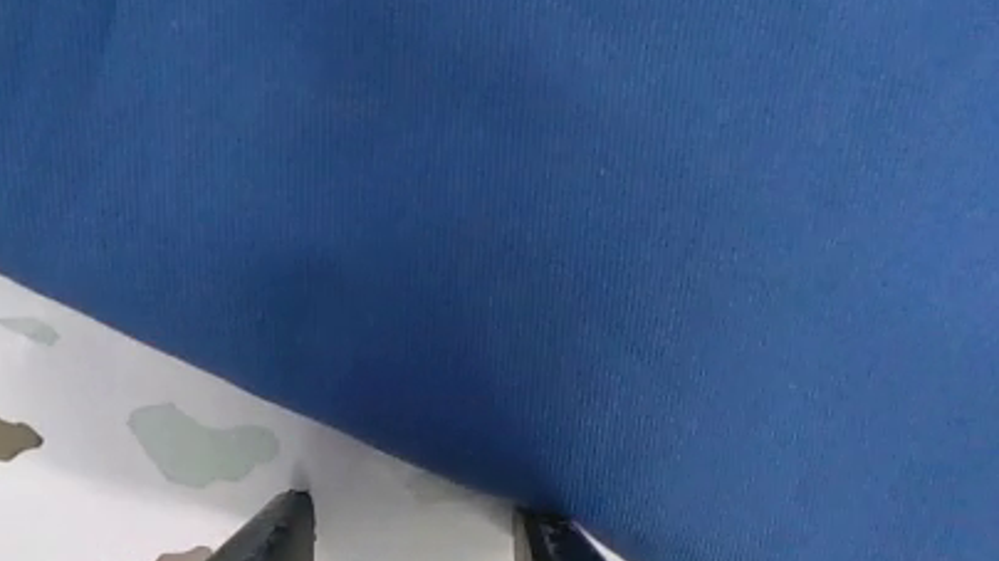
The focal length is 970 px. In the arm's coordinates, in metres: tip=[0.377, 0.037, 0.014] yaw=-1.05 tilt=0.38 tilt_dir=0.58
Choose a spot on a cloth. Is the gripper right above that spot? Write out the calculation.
Cloth: at (703, 144)
Going straight down, the gripper lands at: (416, 497)
Error right in the picture ≈ 0.036 m
Error up in the picture ≈ 0.057 m
Picture right, in the arm's axes = (cos(yaw), sin(yaw)) = (cos(-1.05), sin(-1.05)) = (0.498, -0.867)
Picture up, in the arm's axes = (-sin(yaw), cos(yaw)) = (0.867, 0.498)
Move = error right · picture right + error up · picture up = 0.036 · (0.498, -0.867) + 0.057 · (0.867, 0.498) = (0.067, -0.003) m
Target = tip + move = (0.377, 0.037) + (0.067, -0.003) = (0.444, 0.034) m
Distance to move = √(0.067² + (-0.003)²) = 0.067 m
Lined up (within 0.02 m)? 0.067 ≥ 0.02, so no
